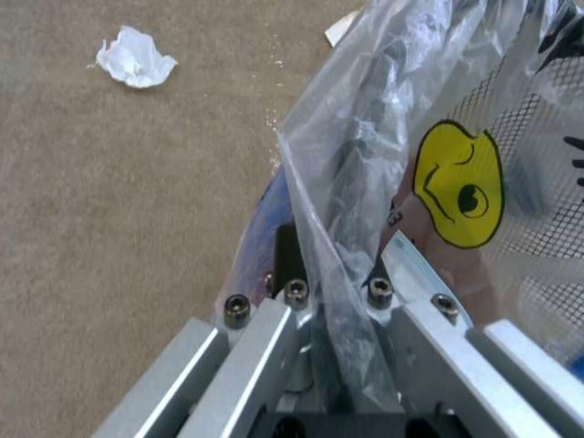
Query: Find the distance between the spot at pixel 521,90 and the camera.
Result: 5.9 in
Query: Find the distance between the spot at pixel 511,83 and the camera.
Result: 5.9 in
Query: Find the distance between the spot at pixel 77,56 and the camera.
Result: 18.3 in
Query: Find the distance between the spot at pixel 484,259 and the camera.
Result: 8.2 in
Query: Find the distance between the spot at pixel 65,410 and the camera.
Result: 12.7 in
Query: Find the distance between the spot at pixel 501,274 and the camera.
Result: 8.0 in
